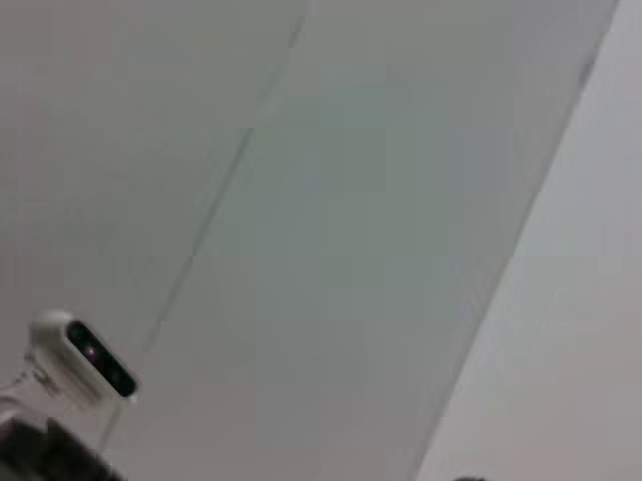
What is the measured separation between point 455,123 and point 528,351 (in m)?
0.318

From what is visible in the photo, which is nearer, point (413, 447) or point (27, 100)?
point (27, 100)

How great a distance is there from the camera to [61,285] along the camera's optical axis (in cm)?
70.2

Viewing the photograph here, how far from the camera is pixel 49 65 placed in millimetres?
678

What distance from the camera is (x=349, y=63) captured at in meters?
0.787

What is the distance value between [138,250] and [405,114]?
385 millimetres

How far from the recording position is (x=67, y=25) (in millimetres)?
680

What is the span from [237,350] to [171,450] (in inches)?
5.61

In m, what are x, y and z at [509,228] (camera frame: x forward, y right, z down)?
(0.865, 0.257, -0.019)

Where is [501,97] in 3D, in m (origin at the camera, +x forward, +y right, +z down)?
(0.850, 0.241, -0.201)

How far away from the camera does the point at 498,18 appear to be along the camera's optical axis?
33.18 inches

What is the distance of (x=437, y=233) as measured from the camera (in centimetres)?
83.7

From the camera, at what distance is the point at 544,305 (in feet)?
2.603

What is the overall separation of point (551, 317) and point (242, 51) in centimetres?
51.2

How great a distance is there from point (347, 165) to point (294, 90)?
117mm

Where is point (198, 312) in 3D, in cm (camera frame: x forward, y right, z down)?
(75.1, -16.0, 8.7)

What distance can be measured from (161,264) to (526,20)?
59.6 cm

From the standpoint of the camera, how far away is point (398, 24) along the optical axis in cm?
80.3

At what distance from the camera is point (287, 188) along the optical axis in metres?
0.774
